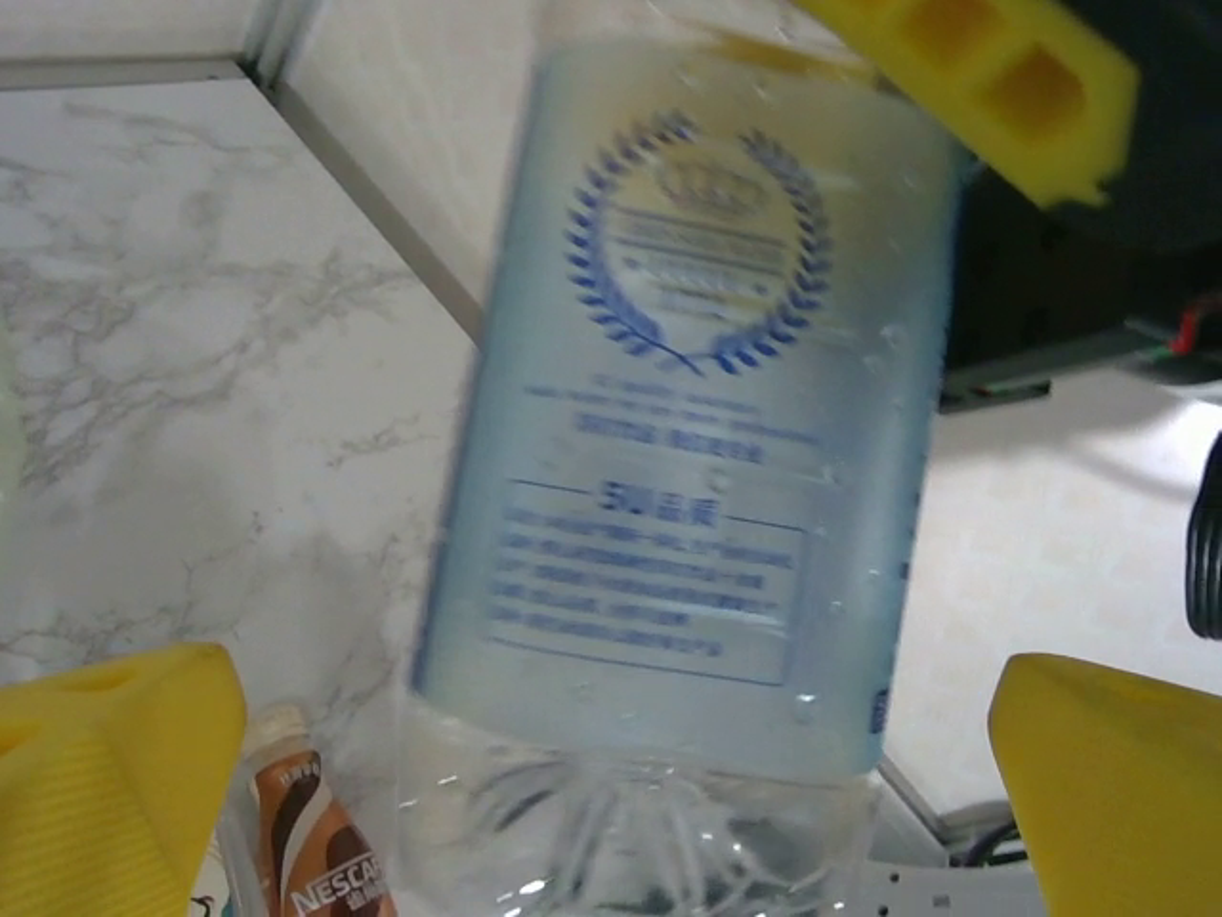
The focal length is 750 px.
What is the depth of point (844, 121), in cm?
8.3
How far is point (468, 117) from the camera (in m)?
0.653
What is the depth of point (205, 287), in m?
0.535
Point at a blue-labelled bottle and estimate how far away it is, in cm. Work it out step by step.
Location: (652, 682)
Endpoints: (465, 435), (916, 506)
Span in the image = √((916 - 465)² + (506 - 435)²) = 457 px
Actual span ≈ 5.1 cm
Distance = focal length × actual span / span in the image = 750 × 5.1 / 457 = 8.4 cm
